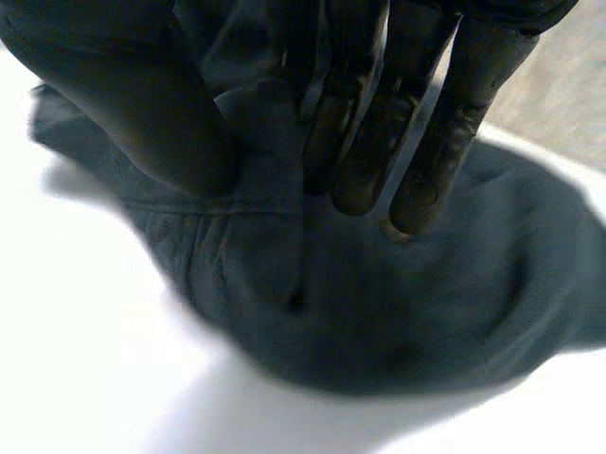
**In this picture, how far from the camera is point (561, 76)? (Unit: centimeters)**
Looks like 61.3 cm.

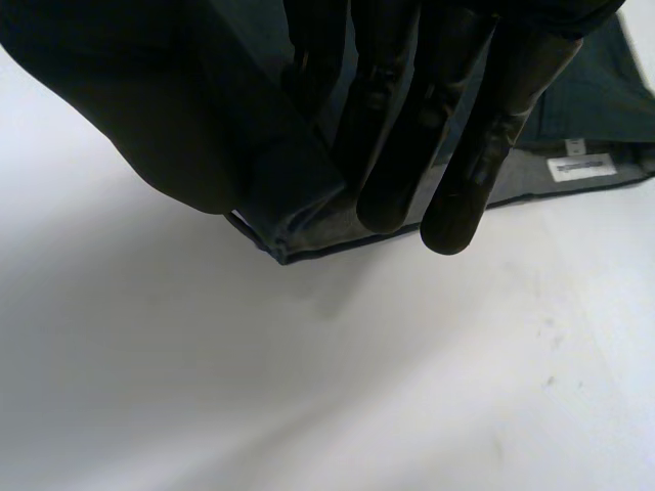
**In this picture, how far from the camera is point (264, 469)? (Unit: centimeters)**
Looks like 16.6 cm.

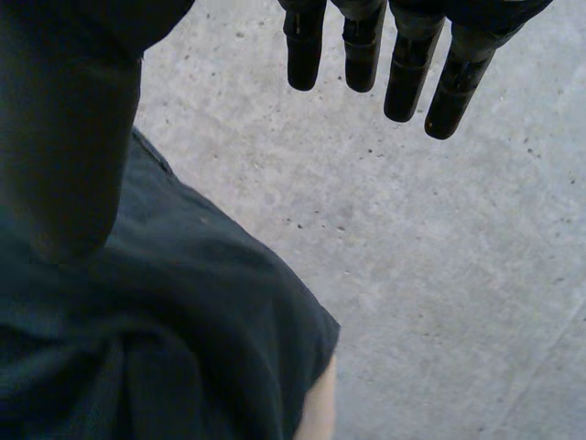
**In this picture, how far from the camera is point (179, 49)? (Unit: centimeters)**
Looks like 59.7 cm.

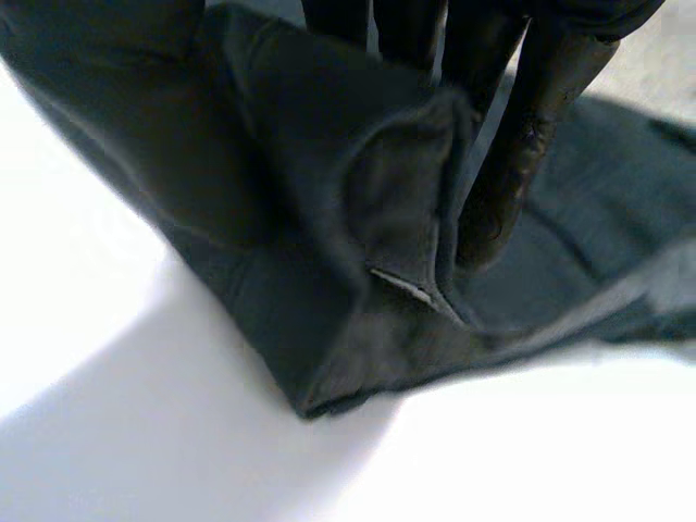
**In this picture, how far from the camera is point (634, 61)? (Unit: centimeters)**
Looks like 55.9 cm.

